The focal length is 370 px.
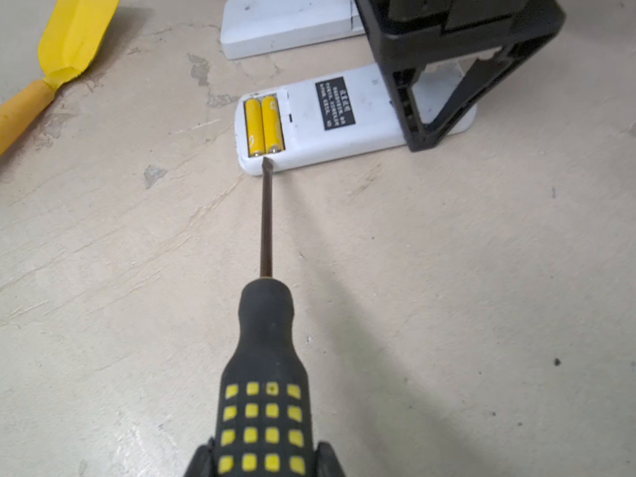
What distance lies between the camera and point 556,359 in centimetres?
16.7

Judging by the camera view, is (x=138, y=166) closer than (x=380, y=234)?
No

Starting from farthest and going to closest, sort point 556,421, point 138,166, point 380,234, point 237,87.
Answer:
point 237,87
point 138,166
point 380,234
point 556,421

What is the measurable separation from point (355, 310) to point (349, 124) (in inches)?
3.78

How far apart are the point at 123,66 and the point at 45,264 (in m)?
0.170

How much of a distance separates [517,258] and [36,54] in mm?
411

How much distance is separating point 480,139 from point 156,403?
215 mm

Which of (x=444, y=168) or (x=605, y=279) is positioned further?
(x=444, y=168)

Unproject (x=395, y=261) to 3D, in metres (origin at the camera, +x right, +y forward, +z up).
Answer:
(0.037, 0.192, -0.011)

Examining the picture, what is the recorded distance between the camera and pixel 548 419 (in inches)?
6.17

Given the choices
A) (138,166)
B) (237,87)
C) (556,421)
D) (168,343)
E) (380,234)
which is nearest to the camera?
(556,421)

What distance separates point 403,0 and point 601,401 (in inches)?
6.21

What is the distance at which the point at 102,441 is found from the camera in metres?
0.158

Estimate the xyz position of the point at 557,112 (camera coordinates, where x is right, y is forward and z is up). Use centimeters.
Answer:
(12.7, 22.7, 6.3)

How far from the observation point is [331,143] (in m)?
0.211

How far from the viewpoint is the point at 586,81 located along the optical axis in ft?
0.775

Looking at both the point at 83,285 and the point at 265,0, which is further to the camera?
the point at 265,0

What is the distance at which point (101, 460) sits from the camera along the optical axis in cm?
15.4

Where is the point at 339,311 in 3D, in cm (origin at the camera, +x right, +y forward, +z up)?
(0.9, 18.2, -3.3)

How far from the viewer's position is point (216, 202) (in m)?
0.218

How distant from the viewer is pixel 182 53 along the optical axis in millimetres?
289

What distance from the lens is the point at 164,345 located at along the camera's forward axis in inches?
7.04

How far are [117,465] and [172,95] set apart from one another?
229mm
